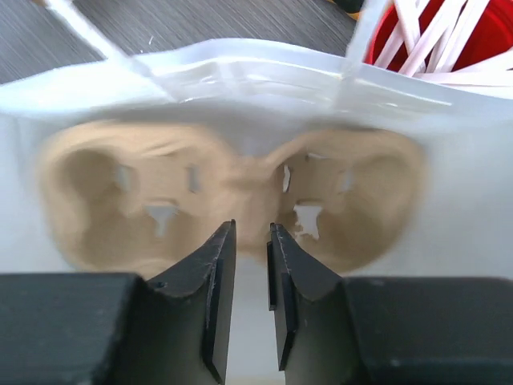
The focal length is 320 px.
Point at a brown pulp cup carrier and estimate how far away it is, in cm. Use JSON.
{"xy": [97, 184], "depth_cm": 16.1}
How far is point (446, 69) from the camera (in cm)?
24.9
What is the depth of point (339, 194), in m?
0.177
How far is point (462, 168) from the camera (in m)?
0.147
